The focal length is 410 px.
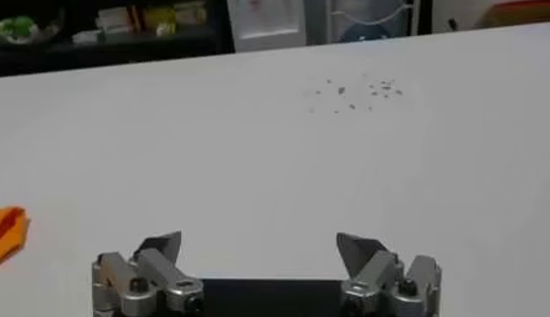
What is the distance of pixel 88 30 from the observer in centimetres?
199.2

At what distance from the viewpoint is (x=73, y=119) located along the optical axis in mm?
550

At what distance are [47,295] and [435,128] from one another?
402 millimetres

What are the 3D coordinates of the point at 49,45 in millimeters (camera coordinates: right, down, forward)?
(-1091, -544, 1850)

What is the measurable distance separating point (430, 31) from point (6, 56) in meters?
1.964

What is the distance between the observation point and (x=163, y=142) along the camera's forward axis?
479mm

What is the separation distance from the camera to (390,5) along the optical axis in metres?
1.920

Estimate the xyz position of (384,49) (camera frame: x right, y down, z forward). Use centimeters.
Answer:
(16.1, -16.3, 61.4)

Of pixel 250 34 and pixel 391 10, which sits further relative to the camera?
pixel 391 10

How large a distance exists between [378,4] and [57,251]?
1.889 meters

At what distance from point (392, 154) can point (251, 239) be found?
170 millimetres

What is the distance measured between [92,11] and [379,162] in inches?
78.15

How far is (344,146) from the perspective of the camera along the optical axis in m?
0.435

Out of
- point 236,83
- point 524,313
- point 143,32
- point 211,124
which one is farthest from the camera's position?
point 143,32

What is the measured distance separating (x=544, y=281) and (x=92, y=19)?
2154 millimetres

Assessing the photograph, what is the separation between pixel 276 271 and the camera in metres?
0.319

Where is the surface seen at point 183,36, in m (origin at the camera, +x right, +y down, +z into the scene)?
(-0.401, -0.529, 1.724)

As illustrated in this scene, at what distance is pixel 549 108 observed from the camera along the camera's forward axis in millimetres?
451

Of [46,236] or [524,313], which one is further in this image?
[46,236]

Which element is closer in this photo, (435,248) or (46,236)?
(435,248)

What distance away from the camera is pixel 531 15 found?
6.106 feet

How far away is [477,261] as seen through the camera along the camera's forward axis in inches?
12.19

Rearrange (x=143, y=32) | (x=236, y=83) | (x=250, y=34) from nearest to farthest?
(x=236, y=83) → (x=250, y=34) → (x=143, y=32)
